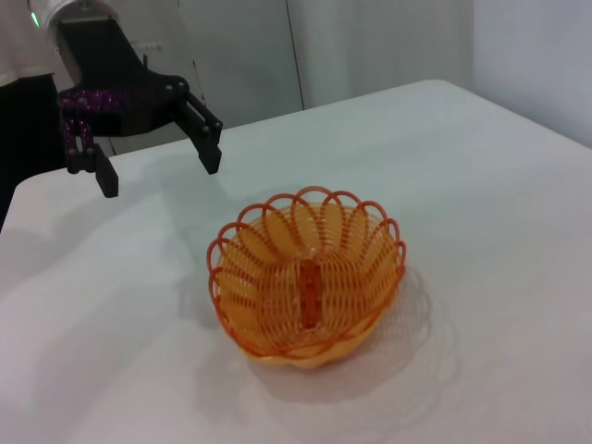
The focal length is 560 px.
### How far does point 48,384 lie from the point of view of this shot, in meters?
0.397 meters

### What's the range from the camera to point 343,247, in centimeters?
45.0 centimeters

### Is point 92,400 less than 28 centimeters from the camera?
No

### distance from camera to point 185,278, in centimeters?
48.7 centimeters

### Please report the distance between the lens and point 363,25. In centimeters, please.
122.2 centimeters

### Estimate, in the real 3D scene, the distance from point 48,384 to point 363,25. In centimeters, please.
103.6 centimeters

